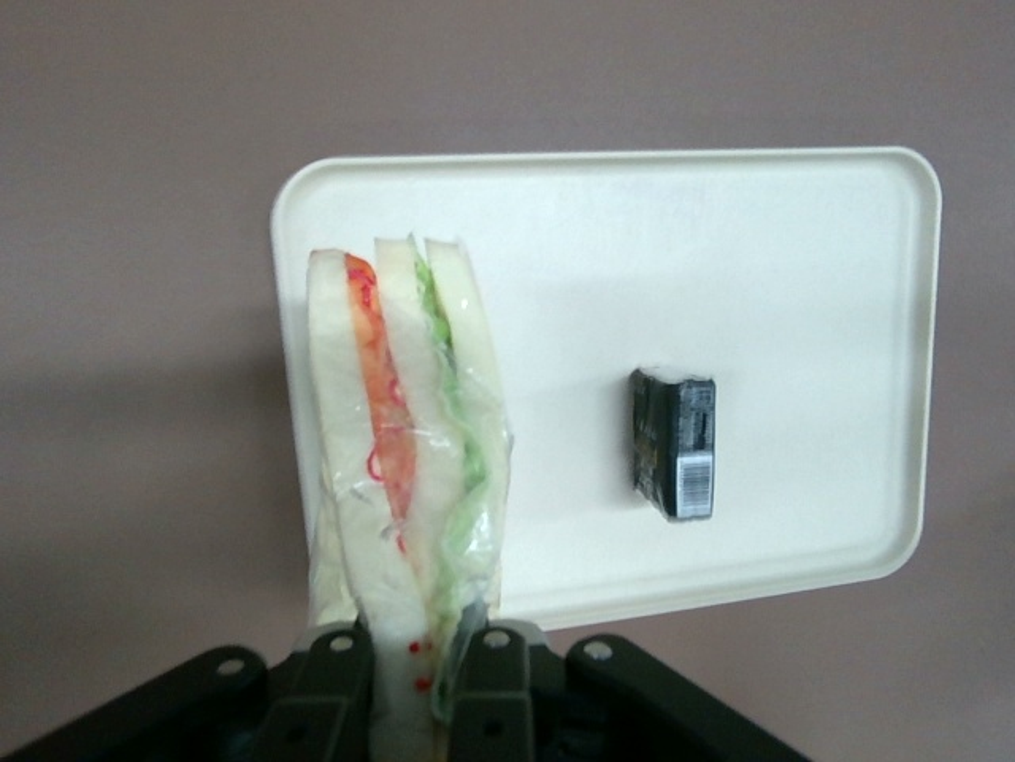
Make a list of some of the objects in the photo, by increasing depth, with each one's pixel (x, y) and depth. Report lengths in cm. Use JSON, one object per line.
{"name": "small black box", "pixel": [673, 418], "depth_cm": 31.0}
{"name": "white tray", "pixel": [803, 283], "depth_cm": 37.2}

